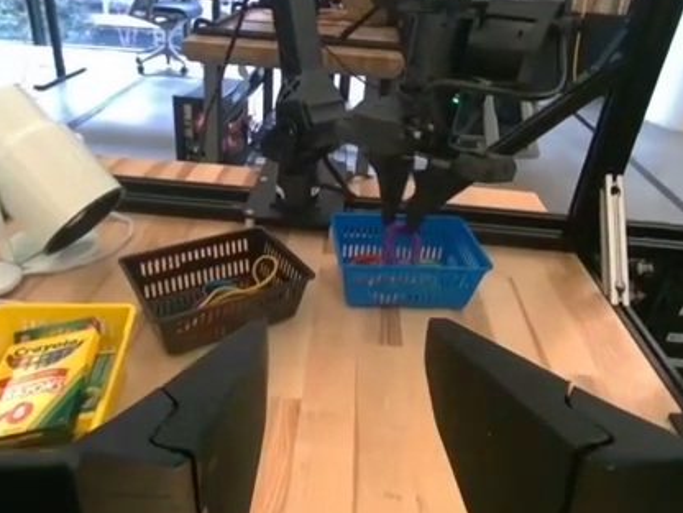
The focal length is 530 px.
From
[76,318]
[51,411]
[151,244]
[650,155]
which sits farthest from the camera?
[650,155]

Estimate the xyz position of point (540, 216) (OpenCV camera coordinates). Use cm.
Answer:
(26.4, -5.4, 72.6)

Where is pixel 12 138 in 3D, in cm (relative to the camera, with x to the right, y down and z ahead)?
(-31.9, -11.4, 49.0)

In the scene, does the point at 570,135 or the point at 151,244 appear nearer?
the point at 151,244

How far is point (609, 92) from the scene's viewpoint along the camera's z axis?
1.961 feet

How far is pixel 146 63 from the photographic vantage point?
4.477 m

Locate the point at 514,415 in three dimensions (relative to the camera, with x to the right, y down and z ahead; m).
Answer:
(0.023, 0.021, 0.073)

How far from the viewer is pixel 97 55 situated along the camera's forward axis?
4.540m

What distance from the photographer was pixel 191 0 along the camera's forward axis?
3963mm

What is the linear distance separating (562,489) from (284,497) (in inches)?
12.99

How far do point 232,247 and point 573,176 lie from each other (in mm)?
2774

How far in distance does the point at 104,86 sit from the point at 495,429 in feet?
15.571

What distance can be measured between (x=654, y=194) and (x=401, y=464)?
3.129m

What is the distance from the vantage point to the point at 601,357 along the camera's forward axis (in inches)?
20.36

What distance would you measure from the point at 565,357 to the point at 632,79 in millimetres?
309

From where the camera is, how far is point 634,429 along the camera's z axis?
0.213ft

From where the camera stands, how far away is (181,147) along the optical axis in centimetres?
261.6

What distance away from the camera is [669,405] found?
18.45 inches

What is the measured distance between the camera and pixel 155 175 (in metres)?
0.798

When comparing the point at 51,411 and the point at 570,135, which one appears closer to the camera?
the point at 51,411

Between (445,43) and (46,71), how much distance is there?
457.4 cm

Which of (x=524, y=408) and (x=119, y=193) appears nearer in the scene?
(x=524, y=408)

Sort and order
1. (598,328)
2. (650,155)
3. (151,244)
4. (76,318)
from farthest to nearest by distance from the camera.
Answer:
(650,155) > (151,244) > (598,328) > (76,318)
